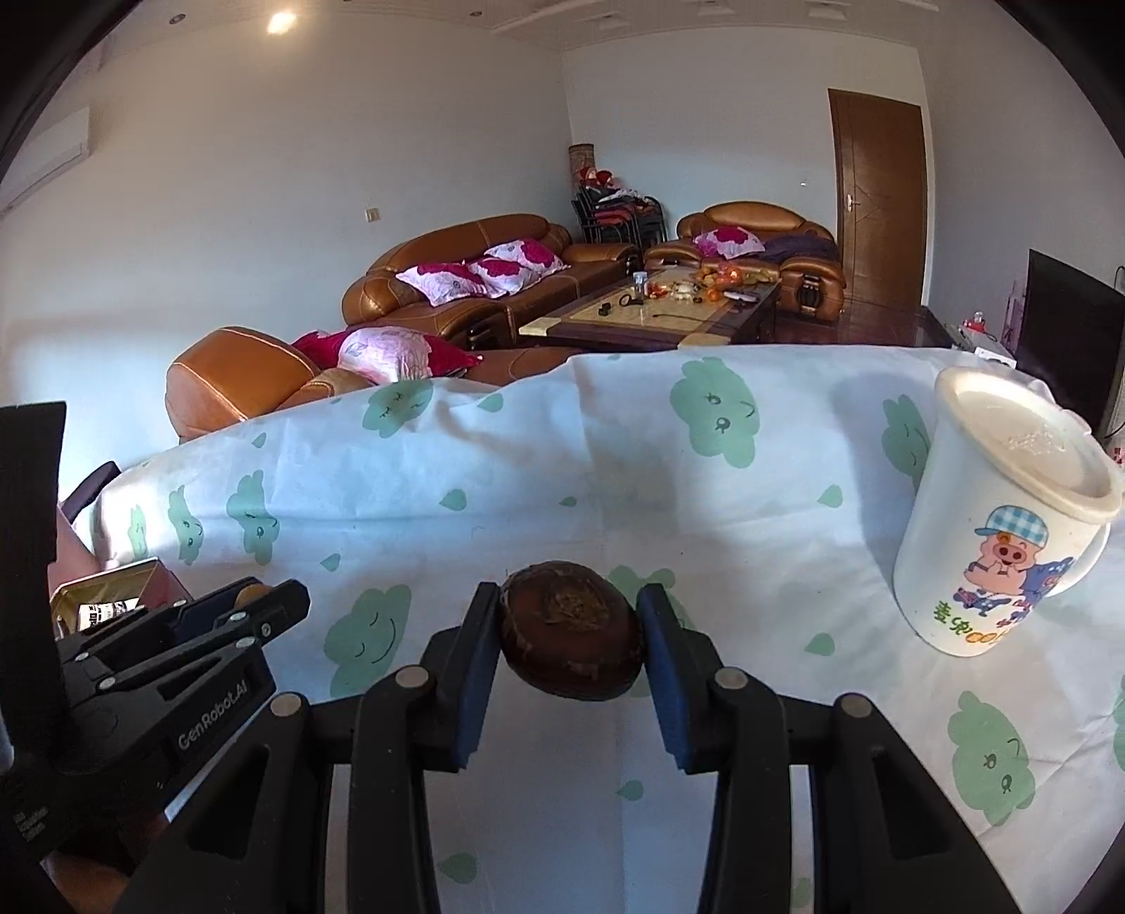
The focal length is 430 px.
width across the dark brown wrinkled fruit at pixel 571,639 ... 35 mm
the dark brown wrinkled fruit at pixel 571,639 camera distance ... 100 mm
